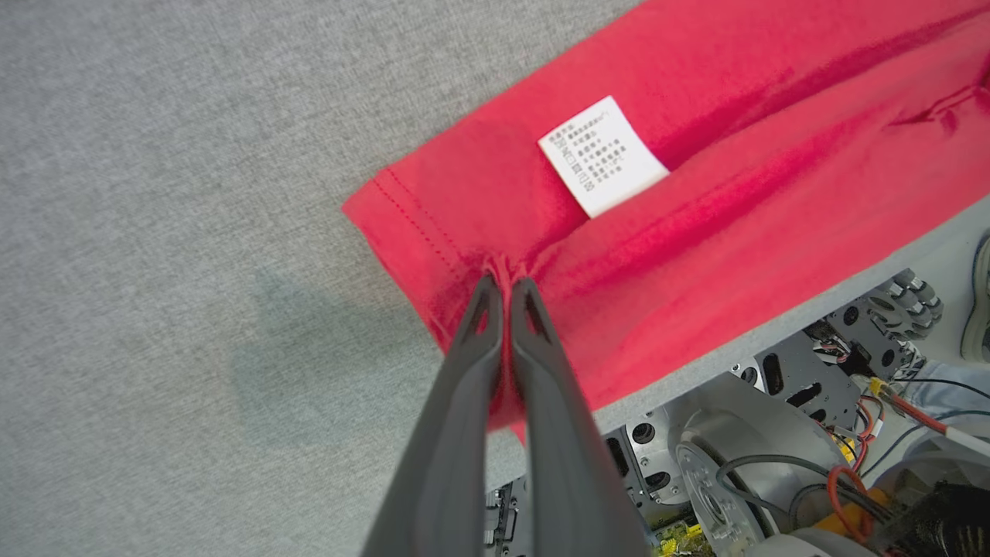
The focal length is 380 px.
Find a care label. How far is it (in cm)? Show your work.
Location: (602, 154)
Edges: (575, 116), (630, 197)
Size in pixels = √((630 - 575)² + (197 - 116)²) = 98 px
Real size ≈ 3.4 cm
Distance from the camera = focal length × real size / size in pixels = 380 × 3.4 / 98 = 13.2 cm
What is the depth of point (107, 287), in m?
0.117
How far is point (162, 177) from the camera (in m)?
0.113
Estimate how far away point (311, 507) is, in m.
0.155
